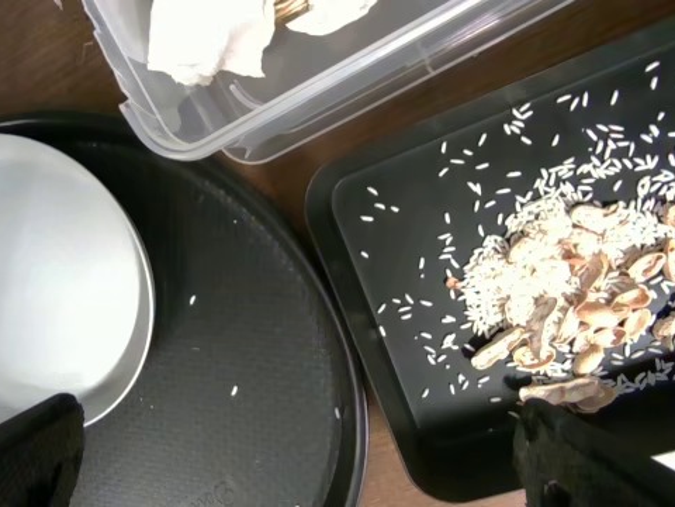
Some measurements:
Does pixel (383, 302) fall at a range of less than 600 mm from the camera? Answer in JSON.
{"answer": true}
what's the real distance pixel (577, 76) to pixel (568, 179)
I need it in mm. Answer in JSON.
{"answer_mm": 51}
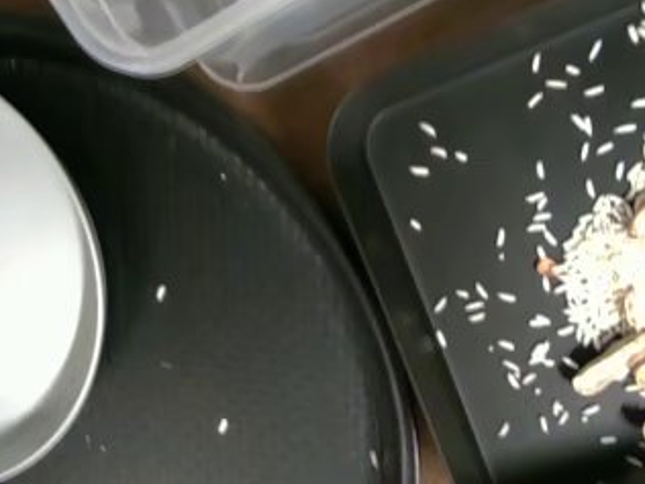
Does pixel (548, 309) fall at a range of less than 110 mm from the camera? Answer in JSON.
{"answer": false}
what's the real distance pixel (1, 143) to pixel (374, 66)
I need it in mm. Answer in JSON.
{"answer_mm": 154}
